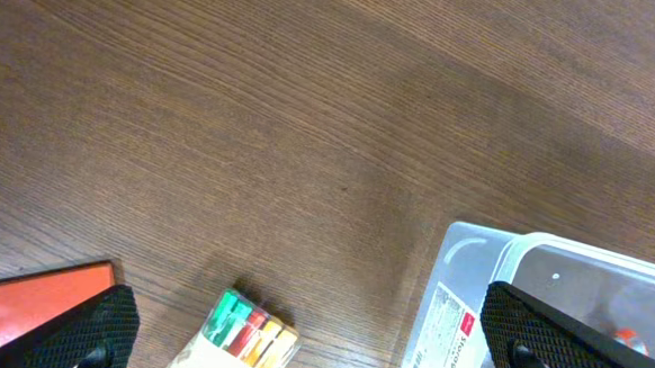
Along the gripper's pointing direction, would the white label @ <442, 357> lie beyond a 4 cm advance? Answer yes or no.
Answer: Yes
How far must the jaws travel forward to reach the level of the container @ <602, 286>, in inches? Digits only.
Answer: 6.6
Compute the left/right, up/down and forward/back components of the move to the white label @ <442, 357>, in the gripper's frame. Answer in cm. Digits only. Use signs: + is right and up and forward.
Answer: [+8.4, -13.5, +8.6]
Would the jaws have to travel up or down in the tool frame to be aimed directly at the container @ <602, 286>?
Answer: down
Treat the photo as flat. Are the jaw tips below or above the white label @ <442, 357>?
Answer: Above
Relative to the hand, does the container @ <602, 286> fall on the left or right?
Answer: right
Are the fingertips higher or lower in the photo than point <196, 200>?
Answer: Lower
